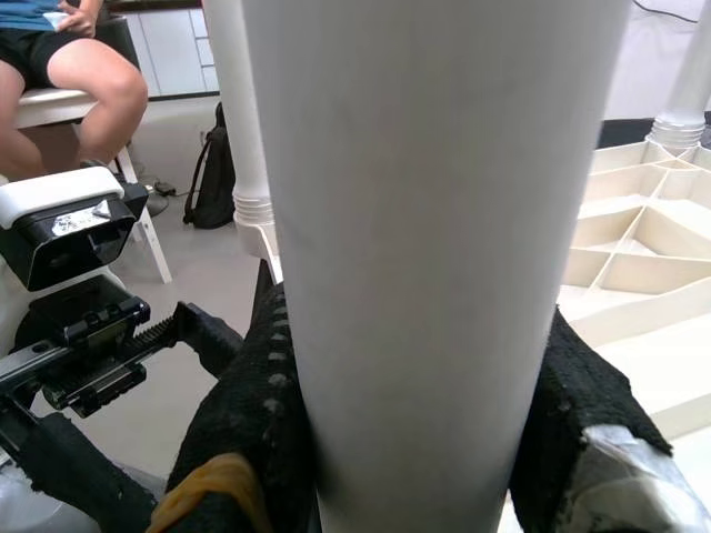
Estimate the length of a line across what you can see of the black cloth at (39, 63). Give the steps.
True span ≈ 11.1 cm
Opposite edges: (38, 86), (41, 31)
Span in pixels = √((41 − 38)² + (86 − 31)²) = 55 px
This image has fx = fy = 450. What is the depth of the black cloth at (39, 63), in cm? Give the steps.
Depth = focal length × true span ÷ span in pixels = 450 × 11.1 ÷ 55 = 90.8 cm
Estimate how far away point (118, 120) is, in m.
0.94
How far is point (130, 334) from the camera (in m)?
0.22
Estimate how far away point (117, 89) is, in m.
0.92
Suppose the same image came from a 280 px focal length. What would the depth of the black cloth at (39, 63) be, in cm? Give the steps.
Depth = focal length × true span ÷ span in pixels = 280 × 11.1 ÷ 55 = 56.5 cm
